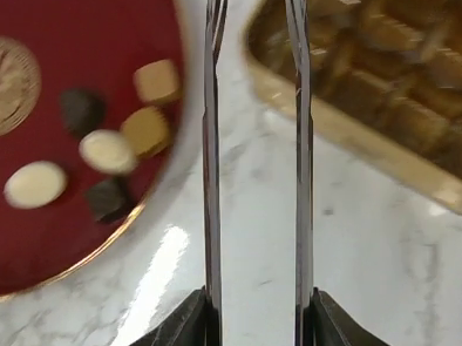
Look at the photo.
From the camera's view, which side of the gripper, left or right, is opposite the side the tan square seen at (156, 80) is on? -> right
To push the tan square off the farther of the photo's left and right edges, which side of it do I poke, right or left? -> left
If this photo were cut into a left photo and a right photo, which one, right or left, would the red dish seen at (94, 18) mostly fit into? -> left
